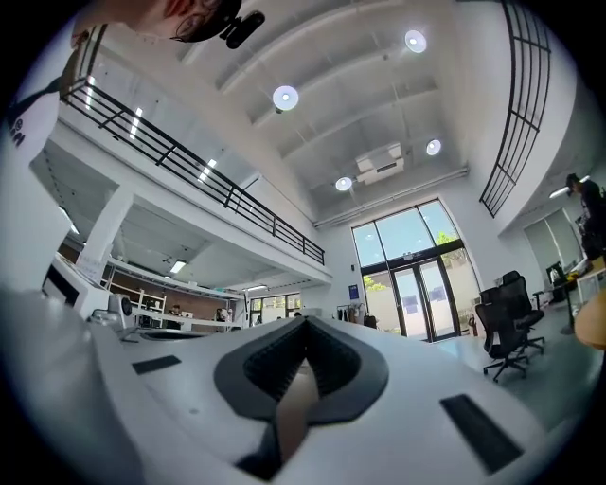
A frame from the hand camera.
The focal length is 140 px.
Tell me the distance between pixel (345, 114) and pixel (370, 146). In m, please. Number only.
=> 1.45
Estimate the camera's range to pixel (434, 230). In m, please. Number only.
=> 3.92
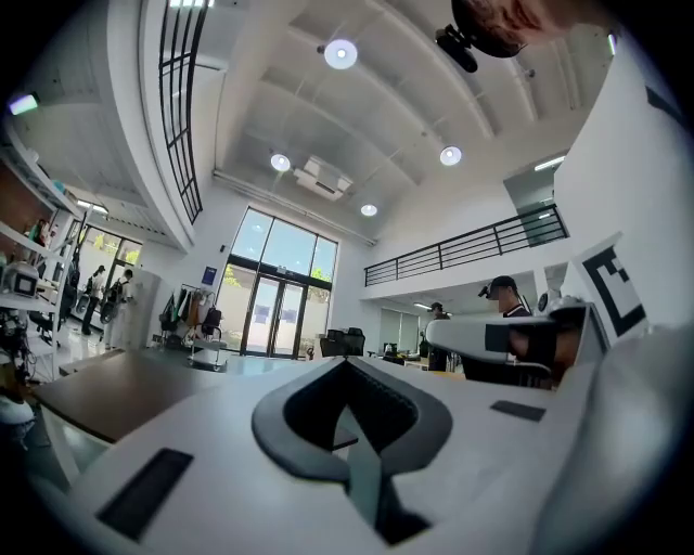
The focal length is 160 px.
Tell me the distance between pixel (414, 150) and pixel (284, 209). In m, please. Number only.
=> 4.77
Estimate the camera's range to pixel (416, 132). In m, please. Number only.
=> 3.59
